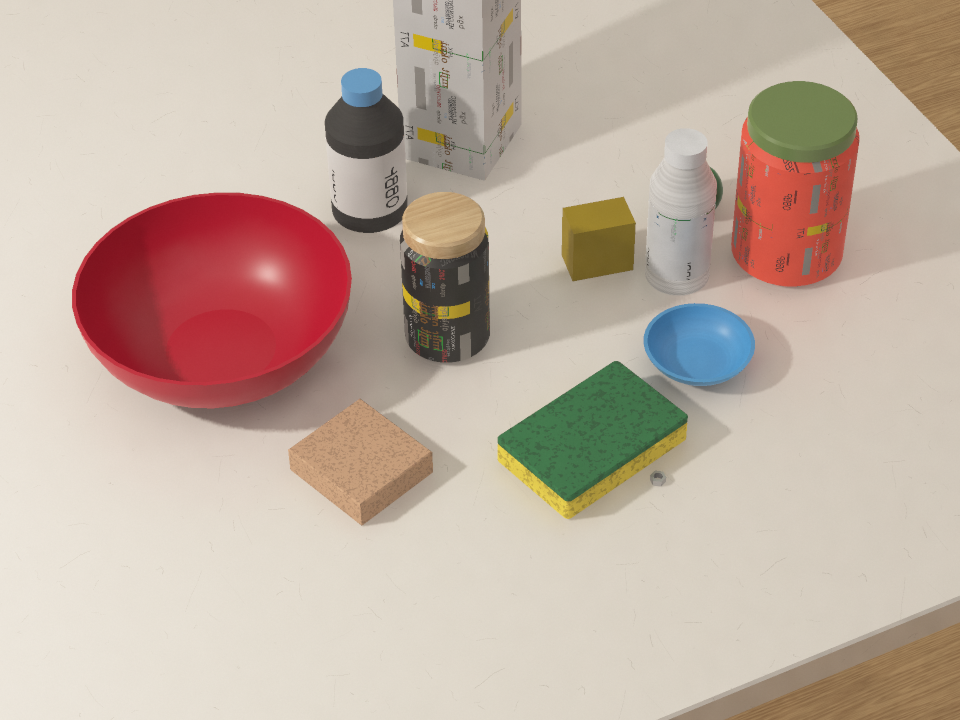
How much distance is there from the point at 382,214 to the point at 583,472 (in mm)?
307

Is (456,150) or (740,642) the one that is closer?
(740,642)

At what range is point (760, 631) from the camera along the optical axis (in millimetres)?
1390

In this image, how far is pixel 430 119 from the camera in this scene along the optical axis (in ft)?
5.510

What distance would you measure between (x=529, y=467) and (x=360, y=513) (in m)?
0.118

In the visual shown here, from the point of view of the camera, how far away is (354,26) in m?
1.844

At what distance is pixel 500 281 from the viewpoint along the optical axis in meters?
1.621

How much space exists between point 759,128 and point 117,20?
24.29 inches

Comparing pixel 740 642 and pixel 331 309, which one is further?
pixel 331 309

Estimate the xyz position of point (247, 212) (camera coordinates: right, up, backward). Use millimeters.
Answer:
(-172, 109, -1599)

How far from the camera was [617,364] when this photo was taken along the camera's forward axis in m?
1.524

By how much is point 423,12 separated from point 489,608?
18.43 inches

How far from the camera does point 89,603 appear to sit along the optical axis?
141.3 cm

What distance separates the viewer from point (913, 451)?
1.496 meters

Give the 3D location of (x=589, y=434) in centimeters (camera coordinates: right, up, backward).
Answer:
(7.5, -5.1, -147.8)

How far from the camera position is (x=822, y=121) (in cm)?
153.4

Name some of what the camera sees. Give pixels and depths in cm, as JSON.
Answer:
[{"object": "box", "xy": [360, 461], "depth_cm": 146.7}, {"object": "jar", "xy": [445, 277], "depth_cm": 149.4}]
